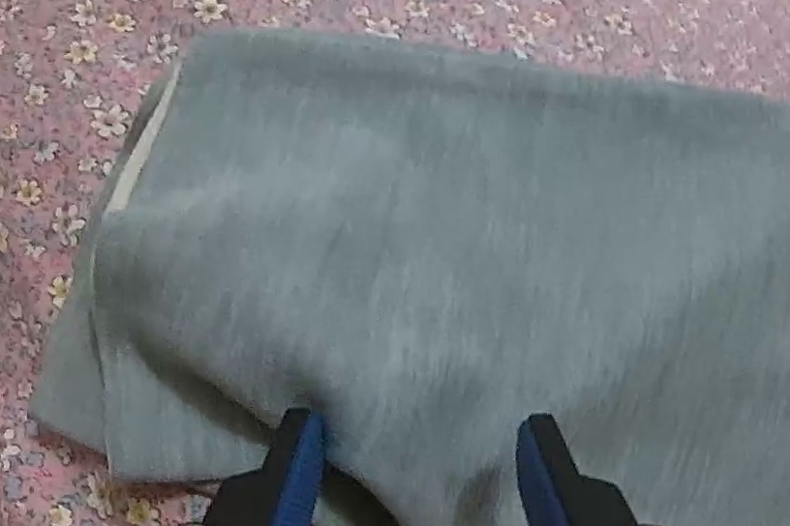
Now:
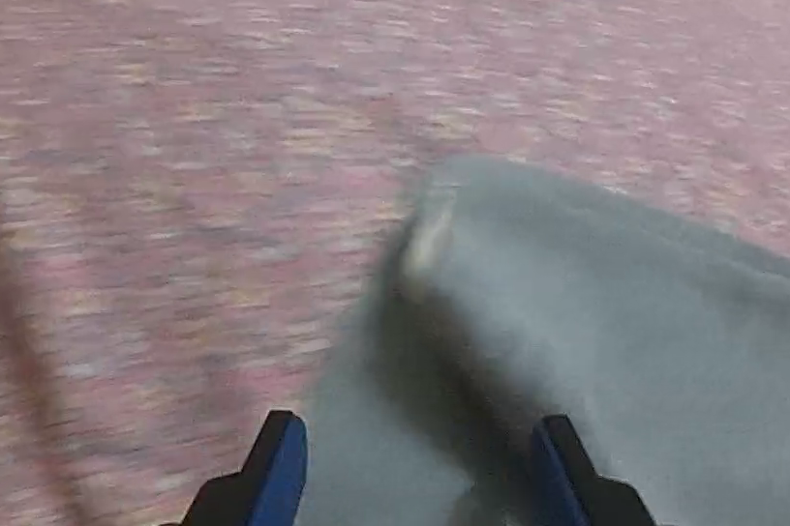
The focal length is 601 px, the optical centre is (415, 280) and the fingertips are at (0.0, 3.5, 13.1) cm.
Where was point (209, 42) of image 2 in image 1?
out of view
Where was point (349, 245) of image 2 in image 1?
[109, 132]
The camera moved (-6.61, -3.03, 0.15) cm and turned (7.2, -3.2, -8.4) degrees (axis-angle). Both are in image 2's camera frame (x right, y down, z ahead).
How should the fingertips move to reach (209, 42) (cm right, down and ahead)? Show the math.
Same point in image 1: out of view, so can't triangulate
Estimated depth ≈ 22.5 cm
Right of the camera ≈ -8.5 cm
Down from the camera ≈ -9.9 cm
From the fingertips = (right, down, depth) − fingertips = (-8.5, -9.9, 22.5) − (0.0, 3.5, 13.1) = (-8.5, -13.4, 9.4) cm
Is that point where the fingertips would close? no
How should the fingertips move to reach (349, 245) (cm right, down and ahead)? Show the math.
Same point in image 1: (109, 132)
Lens distortion: too large to triangulate
Estimated depth ≈ 19.0 cm
Right of the camera = (x − centre x) × depth ÷ focal length = (349 − 415) × 19.0 ÷ 601 = -2.1 cm
Down from the camera = (y − centre y) × depth ÷ focal length = (245 − 280) × 19.0 ÷ 601 = -1.1 cm
From the fingertips = (right, down, depth) − fingertips = (-2.1, -1.1, 19.0) − (0.0, 3.5, 13.1) = (-2.1, -4.6, 5.9) cm
Is that point where the fingertips would close? no
